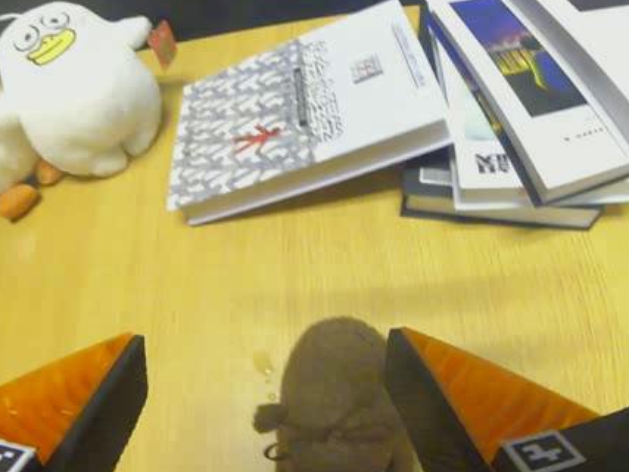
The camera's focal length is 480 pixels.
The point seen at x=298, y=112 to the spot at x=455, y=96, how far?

Roughly 5.3 inches.

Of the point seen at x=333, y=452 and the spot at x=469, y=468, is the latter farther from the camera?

No.

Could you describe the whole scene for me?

The view looks down on a light wooden tabletop with a white plush toy at the upper left and several books toward the back and right. A fuzzy brown object with a thin dark cord or strip around it sits in the foreground. The orange and black fingers of a gripper come in from both lower corners.

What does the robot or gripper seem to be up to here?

It seems to be reaching toward the fuzzy brown object on the table, perhaps to pick it up.

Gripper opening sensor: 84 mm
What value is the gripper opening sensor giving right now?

84 mm

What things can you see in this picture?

A white plush toy, several books, a fuzzy brown object and two orange-and-black gripper fingers are visible over a wooden surface.

